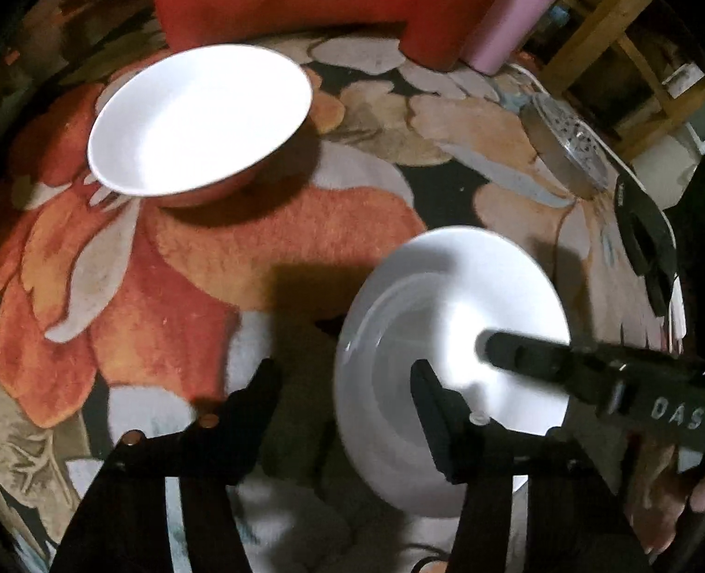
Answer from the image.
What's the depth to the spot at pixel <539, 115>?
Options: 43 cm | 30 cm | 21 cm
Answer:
21 cm
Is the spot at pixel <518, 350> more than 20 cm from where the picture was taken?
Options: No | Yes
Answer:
No
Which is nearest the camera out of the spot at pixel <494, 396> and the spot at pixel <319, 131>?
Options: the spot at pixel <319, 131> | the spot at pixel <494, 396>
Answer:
the spot at pixel <494, 396>
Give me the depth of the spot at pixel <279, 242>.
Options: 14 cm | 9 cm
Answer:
14 cm
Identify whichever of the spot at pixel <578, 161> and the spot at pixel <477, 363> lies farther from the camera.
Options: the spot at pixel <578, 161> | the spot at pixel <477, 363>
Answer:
the spot at pixel <578, 161>
